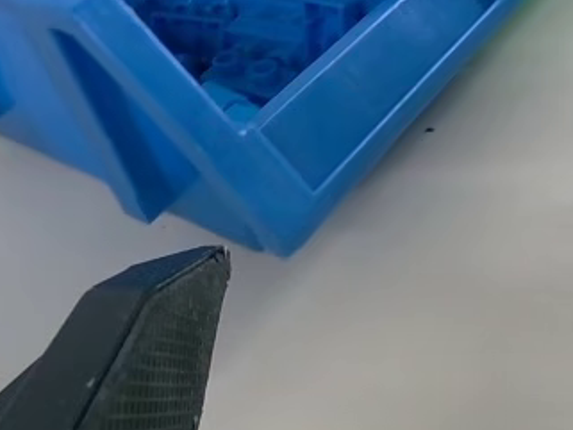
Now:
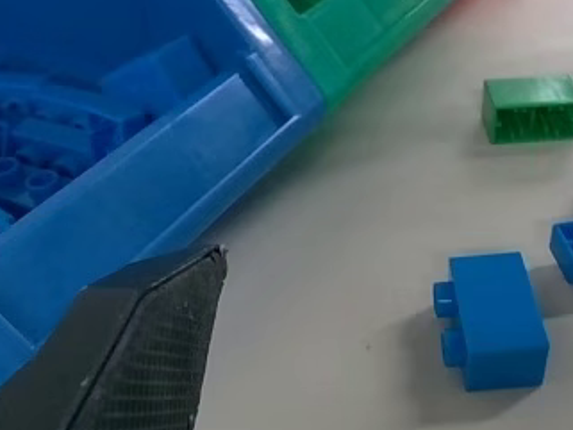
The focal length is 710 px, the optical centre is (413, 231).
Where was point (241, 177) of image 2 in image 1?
[457, 54]
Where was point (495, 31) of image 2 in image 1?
out of view
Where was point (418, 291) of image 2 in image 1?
out of view
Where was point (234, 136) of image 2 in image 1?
[448, 16]
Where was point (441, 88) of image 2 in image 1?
out of view
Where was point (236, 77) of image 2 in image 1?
out of view
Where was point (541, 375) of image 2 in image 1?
out of view
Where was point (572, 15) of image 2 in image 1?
out of view
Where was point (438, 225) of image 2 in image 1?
out of view
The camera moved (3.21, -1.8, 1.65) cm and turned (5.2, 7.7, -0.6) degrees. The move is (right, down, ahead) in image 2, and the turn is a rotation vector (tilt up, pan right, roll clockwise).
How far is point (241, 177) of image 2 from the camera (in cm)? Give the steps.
Match in image 1: (457, 54)
Lens distortion: small
With the camera's turn undone = (457, 54) rotated by (-5.2, -7.7, 0.6) degrees = (363, 121)
Shift in x = 363 - 241 = 122 px
Pixels from centre = 363 - 413 = -50 px
Depth = (focal length * move right - pixels from centre * move ahead) / shift = (710 * 3.21 - (-50) * 1.65) / 122 = (2279.1 - (-82.5)) / 122 = 2361.6 / 122 = 19.4 cm
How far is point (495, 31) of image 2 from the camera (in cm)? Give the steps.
Match in image 1: out of view, so can't triangulate
Depth by eye ≈ 31.9 cm
